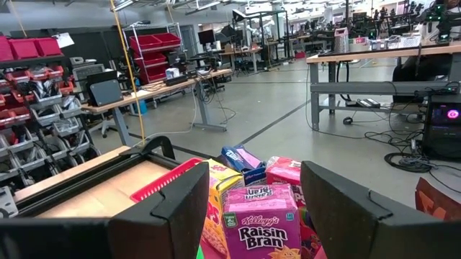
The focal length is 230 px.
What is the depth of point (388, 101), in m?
2.413
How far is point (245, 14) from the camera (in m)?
5.708
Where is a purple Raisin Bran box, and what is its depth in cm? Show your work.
Location: (261, 223)
Edge pixels: (222, 221), (299, 221)
Apparent size = 299 - 222 = 77 px
True size ≈ 7.2 cm
Distance = focal length * true size / apparent size = 230 * 7.2 / 77 = 21.5 cm
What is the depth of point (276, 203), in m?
0.220
